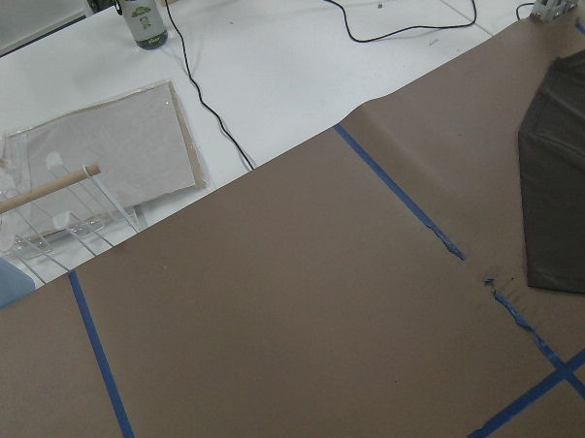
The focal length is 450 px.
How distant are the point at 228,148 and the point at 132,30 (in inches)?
14.30

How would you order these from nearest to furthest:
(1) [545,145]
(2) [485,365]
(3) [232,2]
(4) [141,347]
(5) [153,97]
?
(2) [485,365] → (4) [141,347] → (1) [545,145] → (5) [153,97] → (3) [232,2]

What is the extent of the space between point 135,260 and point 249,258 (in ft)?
0.483

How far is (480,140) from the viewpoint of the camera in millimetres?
597

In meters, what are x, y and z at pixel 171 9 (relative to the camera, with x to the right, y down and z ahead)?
(-0.271, -0.470, 1.008)

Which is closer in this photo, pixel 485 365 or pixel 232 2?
pixel 485 365

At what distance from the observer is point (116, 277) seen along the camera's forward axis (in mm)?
557

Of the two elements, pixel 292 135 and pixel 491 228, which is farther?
pixel 292 135

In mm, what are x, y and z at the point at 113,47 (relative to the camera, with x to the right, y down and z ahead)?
(-382, -364, 956)

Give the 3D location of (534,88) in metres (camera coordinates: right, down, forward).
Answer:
(0.337, -0.182, 0.633)

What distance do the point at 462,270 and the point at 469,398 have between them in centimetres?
13.7

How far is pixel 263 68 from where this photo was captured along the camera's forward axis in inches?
34.46

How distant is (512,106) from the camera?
24.46 inches

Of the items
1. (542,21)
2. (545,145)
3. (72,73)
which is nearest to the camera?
(545,145)

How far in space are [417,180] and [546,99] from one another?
0.225m

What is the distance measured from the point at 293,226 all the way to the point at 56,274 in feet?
1.191

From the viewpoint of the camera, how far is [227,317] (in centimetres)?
51.4

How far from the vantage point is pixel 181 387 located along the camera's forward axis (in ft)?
1.576

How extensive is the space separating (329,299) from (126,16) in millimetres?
720

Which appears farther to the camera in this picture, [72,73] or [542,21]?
[72,73]

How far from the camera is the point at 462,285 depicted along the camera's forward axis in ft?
1.641

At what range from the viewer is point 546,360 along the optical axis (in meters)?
0.451

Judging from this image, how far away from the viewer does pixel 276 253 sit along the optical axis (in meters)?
0.548
